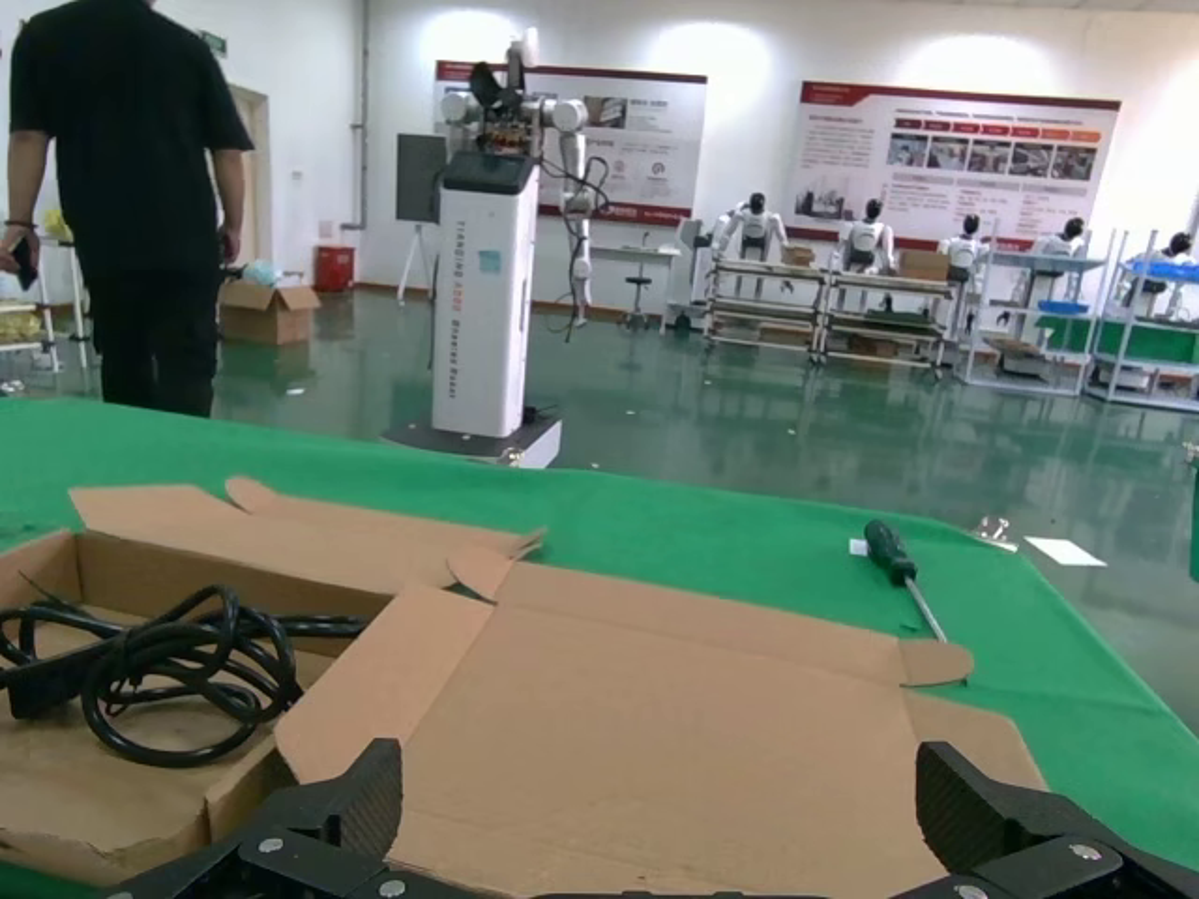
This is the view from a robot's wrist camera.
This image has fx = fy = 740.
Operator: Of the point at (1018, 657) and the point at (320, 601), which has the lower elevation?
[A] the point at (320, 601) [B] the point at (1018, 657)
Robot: B
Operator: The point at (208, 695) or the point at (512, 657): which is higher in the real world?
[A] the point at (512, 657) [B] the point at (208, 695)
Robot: A
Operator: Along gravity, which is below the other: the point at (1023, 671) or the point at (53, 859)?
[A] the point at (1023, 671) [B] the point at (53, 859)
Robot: A
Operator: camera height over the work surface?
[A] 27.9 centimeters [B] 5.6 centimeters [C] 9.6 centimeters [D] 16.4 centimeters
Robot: A
